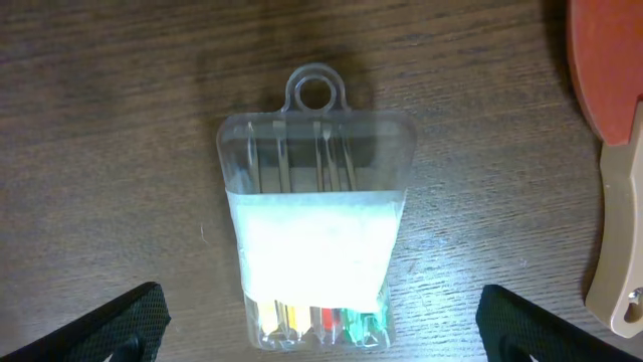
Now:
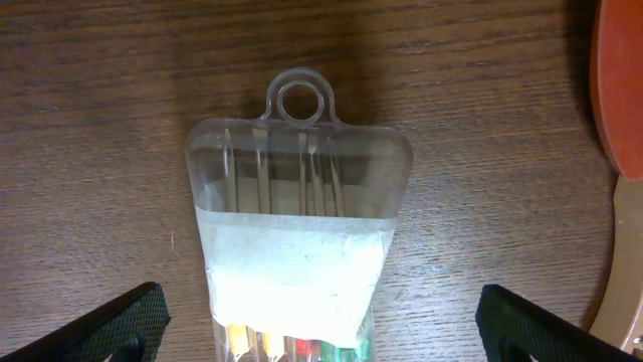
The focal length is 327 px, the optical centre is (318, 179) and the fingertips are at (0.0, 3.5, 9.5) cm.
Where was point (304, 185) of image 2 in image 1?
[321, 170]
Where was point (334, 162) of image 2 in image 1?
[346, 146]
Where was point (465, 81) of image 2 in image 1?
[457, 68]
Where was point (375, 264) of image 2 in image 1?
[389, 232]
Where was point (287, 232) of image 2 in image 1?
[312, 208]
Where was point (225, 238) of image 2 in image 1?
[256, 218]
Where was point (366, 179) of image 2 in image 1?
[375, 161]
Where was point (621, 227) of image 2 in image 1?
[609, 191]
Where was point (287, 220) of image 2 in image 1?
[311, 197]
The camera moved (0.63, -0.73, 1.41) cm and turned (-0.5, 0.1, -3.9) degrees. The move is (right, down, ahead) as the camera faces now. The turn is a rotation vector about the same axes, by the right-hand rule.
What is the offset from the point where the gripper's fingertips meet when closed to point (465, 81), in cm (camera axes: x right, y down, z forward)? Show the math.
Match in image 1: (457, 68)
Lens distortion: small
Without the rotation = (457, 68) rotated by (0.5, -0.1, 3.9) degrees = (464, 75)
Shift in y = 75 - 81 = -6 px, too small to triangulate
Depth by eye: about 12.2 cm
Right of the camera = (x - centre x) * depth / focal length = (465 - 318) * 12.2 / 327 = 5.5 cm
Down from the camera = (y - centre y) * depth / focal length = (81 - 179) * 12.2 / 327 = -3.7 cm
From the fingertips = (right, down, depth) - fingertips = (5.5, -3.7, 12.2) - (0.0, 3.5, 9.5) = (5.5, -7.2, 2.7) cm
Would the fingertips close on that exact spot? no
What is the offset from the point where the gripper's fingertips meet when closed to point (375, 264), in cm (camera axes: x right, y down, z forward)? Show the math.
Match in image 1: (389, 232)
Lens distortion: small
Without the rotation = (389, 232) rotated by (0.5, -0.1, 3.9) degrees = (385, 234)
Shift in y = 234 - 264 = -30 px
Pixels from centre = 234 - 179 = 55 px
Depth = (focal length * move down - pixels from centre * move ahead) / shift = (327 * (-0.73) - 55 * 1.41) / (-30) = (-238.71 - 77.55) / (-30) = -316.26 / (-30) = 10.5 cm
Right of the camera = (x - centre x) * depth / focal length = (375 - 318) * 10.5 / 327 = 1.8 cm
Down from the camera = (y - centre y) * depth / focal length = (264 - 179) * 10.5 / 327 = 2.7 cm
From the fingertips = (right, down, depth) - fingertips = (1.8, 2.7, 10.5) - (0.0, 3.5, 9.5) = (1.8, -0.8, 1.0) cm
Would the fingertips close on that exact spot? maybe
